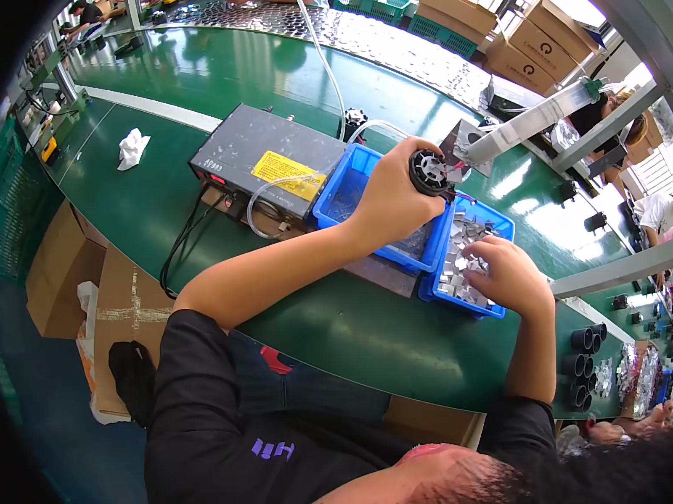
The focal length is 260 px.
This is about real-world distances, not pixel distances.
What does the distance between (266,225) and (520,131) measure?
37.1 centimetres

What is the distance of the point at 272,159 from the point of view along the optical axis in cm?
36.9

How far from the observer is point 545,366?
10.25 inches

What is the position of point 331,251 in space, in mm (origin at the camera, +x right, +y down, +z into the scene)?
(-5, -1, 281)

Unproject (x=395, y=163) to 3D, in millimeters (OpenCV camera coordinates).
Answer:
(61, -96, 261)

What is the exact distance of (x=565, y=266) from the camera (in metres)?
0.475

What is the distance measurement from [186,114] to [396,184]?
0.508 meters

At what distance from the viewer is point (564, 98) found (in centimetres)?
13.8

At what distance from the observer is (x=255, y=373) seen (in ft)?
1.630

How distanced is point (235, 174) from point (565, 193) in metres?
0.858

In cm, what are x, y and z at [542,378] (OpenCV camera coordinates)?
(30.5, 19.8, 26.4)

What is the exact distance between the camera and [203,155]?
14.05 inches

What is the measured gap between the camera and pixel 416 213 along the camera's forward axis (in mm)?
257

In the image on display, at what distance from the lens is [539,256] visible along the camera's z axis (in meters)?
0.478

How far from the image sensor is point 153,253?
43.5 cm
